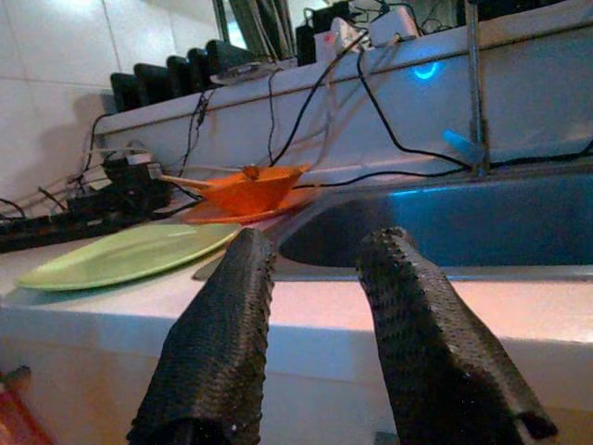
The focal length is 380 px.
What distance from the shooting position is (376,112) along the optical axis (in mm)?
673

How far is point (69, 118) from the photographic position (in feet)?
2.975

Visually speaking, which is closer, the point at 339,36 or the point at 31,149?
the point at 339,36

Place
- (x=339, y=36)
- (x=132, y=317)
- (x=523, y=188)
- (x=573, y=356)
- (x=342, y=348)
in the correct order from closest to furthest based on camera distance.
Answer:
(x=573, y=356) → (x=342, y=348) → (x=132, y=317) → (x=523, y=188) → (x=339, y=36)

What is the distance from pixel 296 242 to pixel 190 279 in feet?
0.556

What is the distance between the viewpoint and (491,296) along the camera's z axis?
0.735 ft

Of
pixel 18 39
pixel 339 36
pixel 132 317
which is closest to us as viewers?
pixel 132 317

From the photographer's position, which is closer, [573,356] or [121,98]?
[573,356]

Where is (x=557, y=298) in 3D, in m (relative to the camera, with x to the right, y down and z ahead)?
(0.147, 0.046, 0.207)

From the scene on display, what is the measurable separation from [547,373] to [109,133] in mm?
1007

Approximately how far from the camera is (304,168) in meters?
0.582

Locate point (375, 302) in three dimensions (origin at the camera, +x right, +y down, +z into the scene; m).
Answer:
(0.020, 0.022, 0.094)

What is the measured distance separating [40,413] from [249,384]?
0.488m

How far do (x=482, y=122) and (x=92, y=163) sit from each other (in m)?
0.863

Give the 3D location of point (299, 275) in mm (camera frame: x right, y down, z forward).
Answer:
(4, 49, 306)

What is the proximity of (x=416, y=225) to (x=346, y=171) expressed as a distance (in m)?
0.188

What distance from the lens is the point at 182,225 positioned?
0.547 m

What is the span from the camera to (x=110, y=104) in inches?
39.80

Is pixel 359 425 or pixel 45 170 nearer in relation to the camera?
pixel 359 425

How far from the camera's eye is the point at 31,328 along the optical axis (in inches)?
13.84

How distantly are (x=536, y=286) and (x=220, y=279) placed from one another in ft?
0.722

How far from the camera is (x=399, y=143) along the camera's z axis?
669 mm

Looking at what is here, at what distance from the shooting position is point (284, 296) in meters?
0.278
